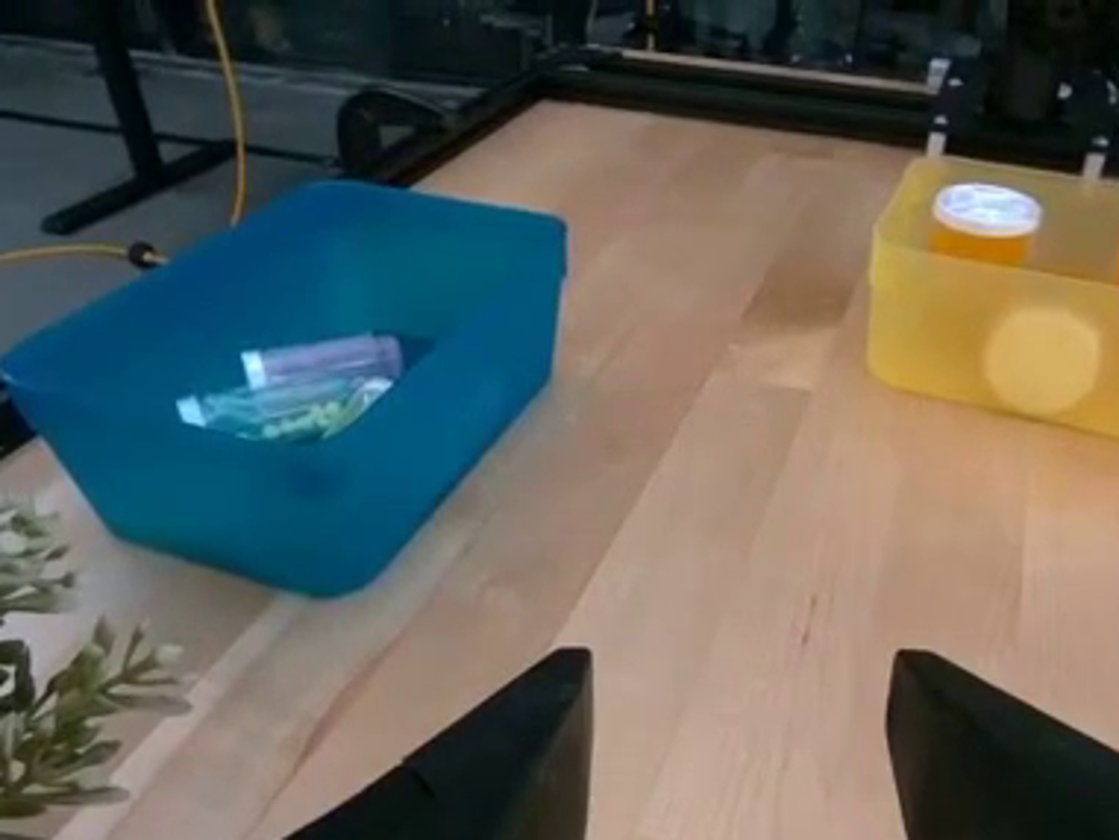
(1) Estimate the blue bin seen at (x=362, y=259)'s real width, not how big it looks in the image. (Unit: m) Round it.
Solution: 0.20 m
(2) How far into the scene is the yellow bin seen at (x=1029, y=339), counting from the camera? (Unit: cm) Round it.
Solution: 39 cm
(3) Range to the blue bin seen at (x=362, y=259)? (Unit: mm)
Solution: 439 mm
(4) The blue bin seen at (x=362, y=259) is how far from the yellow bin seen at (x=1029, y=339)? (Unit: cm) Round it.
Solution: 30 cm
